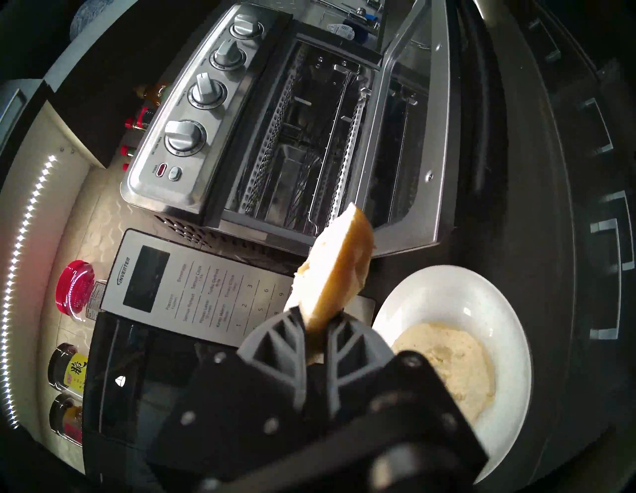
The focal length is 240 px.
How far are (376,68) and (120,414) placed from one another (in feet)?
1.972

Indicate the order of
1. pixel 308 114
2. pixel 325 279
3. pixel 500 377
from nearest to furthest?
pixel 325 279 → pixel 500 377 → pixel 308 114

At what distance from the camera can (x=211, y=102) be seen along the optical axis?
0.285 meters

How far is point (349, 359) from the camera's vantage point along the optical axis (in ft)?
0.263

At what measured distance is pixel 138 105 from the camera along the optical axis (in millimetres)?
573

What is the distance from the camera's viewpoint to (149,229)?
1.870 feet

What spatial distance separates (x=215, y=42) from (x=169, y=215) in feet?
0.863

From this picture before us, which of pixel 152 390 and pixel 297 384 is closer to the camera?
pixel 297 384

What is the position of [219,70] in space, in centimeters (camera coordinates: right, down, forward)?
(-13.1, -23.7, 29.6)

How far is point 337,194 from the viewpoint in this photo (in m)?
0.347

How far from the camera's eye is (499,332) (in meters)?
0.143

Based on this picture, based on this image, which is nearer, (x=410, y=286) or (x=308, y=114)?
(x=410, y=286)

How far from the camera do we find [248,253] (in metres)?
0.359

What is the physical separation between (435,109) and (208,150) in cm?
24.7

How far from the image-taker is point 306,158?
0.658m

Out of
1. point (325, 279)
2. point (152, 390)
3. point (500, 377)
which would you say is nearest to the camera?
point (325, 279)

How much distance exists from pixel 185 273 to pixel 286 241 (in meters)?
0.122

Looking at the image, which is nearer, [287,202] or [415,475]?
[415,475]

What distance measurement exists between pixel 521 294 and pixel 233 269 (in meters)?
0.250

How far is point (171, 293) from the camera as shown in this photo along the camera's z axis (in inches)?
8.95

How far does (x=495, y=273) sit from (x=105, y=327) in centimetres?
34.9

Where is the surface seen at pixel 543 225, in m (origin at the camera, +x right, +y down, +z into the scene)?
(0.157, -0.014, 0.144)

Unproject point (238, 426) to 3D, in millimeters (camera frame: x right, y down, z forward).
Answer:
(-19, 43, 52)
